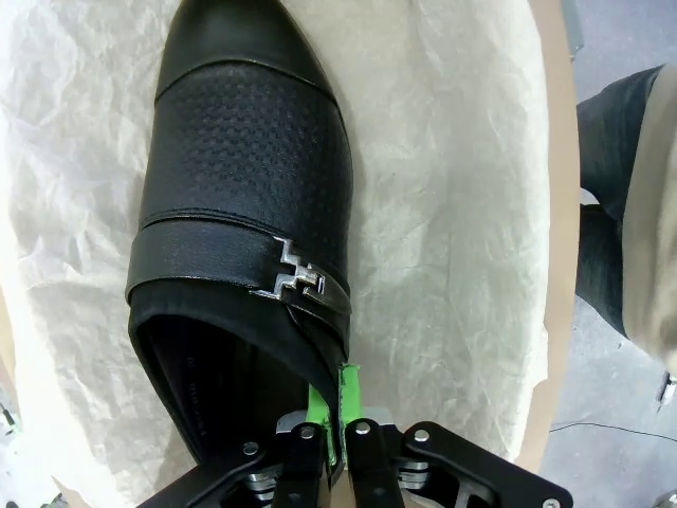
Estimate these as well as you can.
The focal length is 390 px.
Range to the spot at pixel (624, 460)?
106.3 centimetres
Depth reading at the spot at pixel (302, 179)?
11.5 centimetres
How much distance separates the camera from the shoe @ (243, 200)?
10.6 centimetres
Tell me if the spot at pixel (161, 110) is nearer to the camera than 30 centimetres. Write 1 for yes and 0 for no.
1
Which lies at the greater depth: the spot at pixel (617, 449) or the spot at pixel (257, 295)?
The spot at pixel (617, 449)
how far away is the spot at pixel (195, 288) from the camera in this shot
9.6 centimetres
